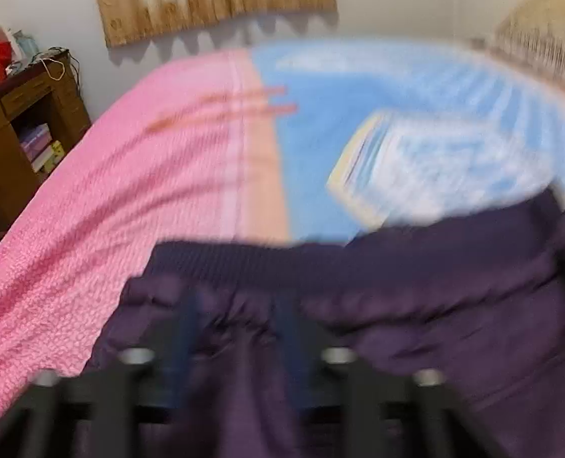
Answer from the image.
Is point (108, 392) at less than 3 centimetres from the camera? (yes/no) -> No
Of point (240, 99) and point (371, 29), which sits deeper in the scene? -> Point (371, 29)
Which is closer: point (421, 218), point (340, 58)? -> Point (421, 218)
What depth would a depth sensor at the camera report for point (267, 110)? Round it. Don't use digits. -> Fifty-three centimetres
How far from the camera would you say point (101, 233) is? Round it. Don't use digits. -> Thirty-one centimetres
What's the spatial distance between point (101, 233) and point (240, 99)? Round it. Don't use digits. -> Forty centimetres
